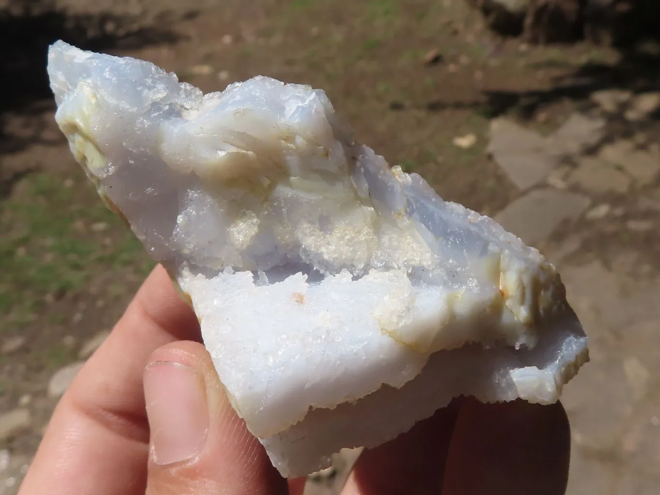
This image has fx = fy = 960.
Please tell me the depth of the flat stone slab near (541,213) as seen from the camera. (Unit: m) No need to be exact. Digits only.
2.5

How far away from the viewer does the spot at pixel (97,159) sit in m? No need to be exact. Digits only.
1.3

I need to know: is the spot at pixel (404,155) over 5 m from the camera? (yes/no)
No.

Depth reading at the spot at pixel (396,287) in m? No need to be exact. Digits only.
1.2

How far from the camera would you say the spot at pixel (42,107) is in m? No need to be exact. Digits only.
3.4

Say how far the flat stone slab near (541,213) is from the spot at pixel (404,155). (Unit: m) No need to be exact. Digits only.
0.5

